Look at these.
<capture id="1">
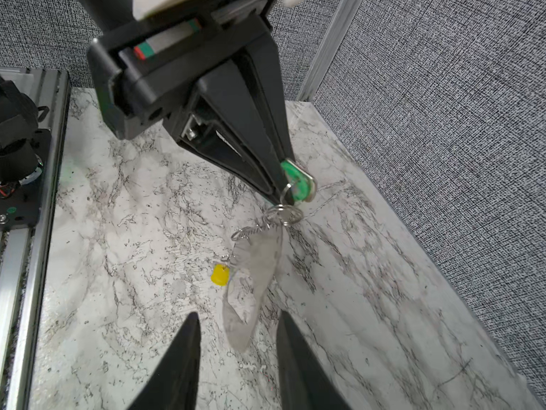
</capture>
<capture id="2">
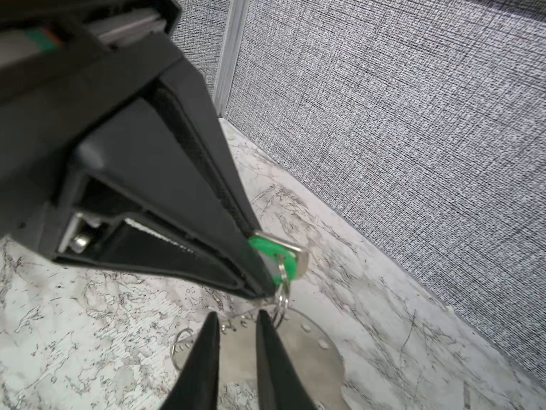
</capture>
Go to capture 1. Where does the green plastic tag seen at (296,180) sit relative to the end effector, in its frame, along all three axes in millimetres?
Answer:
32 mm right, 34 mm up, 53 mm forward
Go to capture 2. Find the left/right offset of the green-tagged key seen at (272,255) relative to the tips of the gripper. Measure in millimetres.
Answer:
13 mm right
